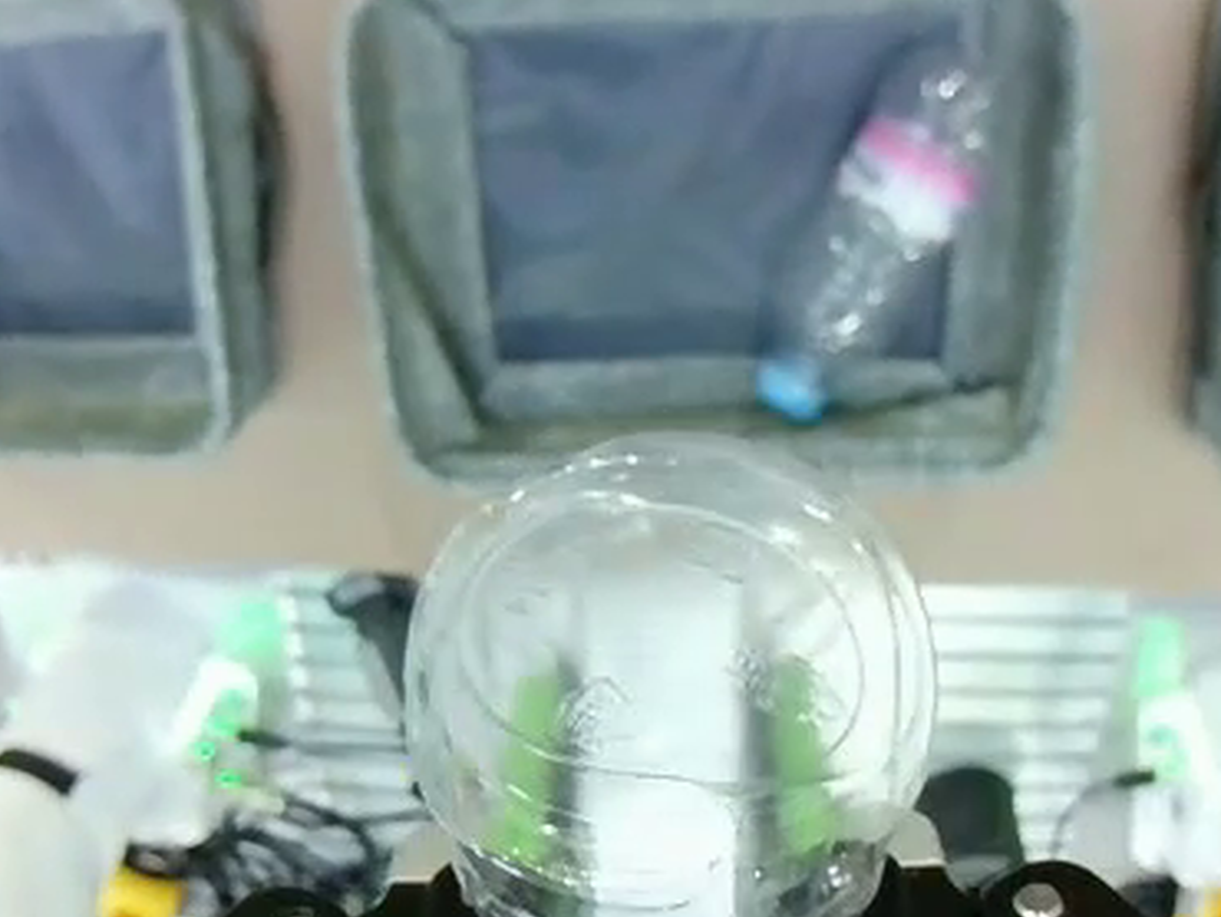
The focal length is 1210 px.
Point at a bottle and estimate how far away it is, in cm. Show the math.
Location: (856, 272)
Edge pixels: (785, 417), (970, 60)
Size in pixels = √((970 - 785)² + (417 - 60)²) = 402 px
Physical size ≈ 17.4 cm
Depth = focal length × physical size / size in pixels = 1210 × 17.4 / 402 = 52.4 cm
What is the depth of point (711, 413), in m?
0.557
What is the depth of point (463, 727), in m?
0.103
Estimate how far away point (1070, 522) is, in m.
0.584
